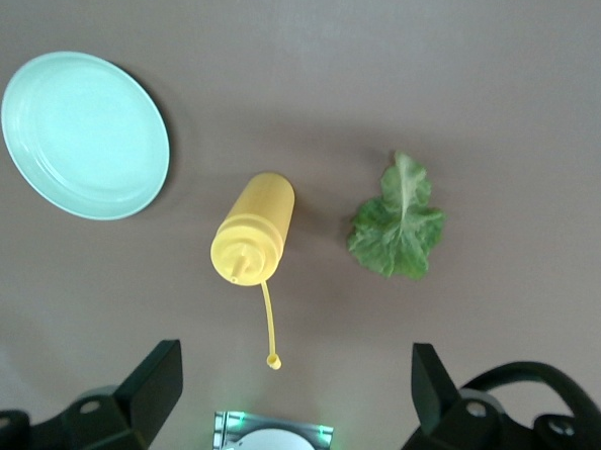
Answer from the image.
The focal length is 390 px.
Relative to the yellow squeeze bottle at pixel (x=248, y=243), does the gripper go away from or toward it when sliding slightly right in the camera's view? Away from.
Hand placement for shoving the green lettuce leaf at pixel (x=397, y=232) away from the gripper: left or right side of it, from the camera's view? Left.
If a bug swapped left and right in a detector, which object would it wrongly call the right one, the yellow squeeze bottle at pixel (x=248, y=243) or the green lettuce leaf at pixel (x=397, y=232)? The yellow squeeze bottle.
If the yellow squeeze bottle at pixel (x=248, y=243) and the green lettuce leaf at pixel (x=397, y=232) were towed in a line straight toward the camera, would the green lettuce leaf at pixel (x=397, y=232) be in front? No.
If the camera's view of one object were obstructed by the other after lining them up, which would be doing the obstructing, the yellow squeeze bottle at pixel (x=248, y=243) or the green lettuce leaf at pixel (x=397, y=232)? The yellow squeeze bottle.
